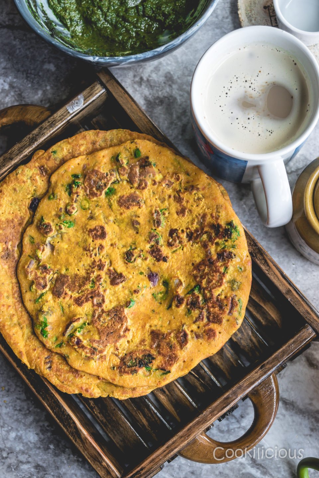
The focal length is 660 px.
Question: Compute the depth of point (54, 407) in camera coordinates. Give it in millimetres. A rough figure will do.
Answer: 480 millimetres

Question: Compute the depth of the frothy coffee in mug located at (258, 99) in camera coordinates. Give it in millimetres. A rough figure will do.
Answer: 457 millimetres

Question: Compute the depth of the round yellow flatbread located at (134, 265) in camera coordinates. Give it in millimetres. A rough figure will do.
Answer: 473 millimetres

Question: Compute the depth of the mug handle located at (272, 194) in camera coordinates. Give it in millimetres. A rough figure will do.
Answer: 442 millimetres

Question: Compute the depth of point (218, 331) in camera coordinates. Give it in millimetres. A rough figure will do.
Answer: 466 millimetres

